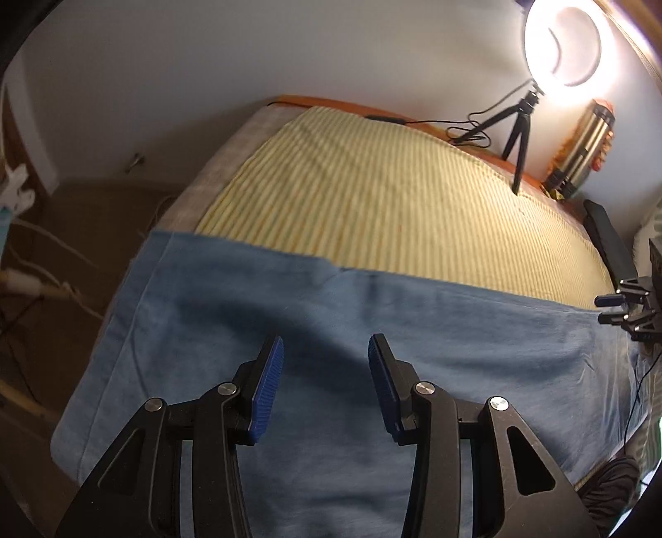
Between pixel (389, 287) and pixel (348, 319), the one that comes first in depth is pixel (348, 319).
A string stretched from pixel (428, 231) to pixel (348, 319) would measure 129 millimeters.
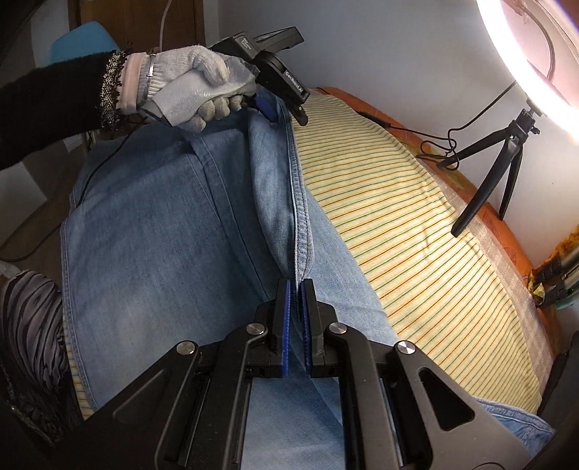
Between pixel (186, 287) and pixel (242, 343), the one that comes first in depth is pixel (242, 343).
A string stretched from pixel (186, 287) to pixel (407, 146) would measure 379 millimeters.
